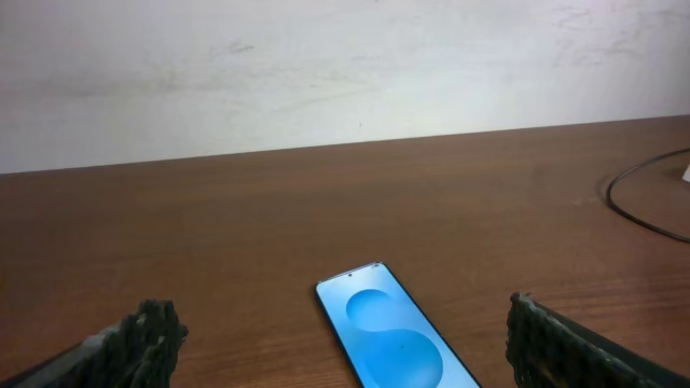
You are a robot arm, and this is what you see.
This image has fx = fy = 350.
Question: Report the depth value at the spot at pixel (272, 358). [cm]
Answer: Approximately 27.1 centimeters

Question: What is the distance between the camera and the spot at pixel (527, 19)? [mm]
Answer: Approximately 569 millimeters

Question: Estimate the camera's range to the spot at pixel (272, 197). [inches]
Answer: Approximately 18.8 inches

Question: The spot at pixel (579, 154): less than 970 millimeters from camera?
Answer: Yes

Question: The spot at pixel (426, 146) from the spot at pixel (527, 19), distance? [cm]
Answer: Approximately 26.0 centimeters

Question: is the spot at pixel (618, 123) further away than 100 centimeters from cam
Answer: No

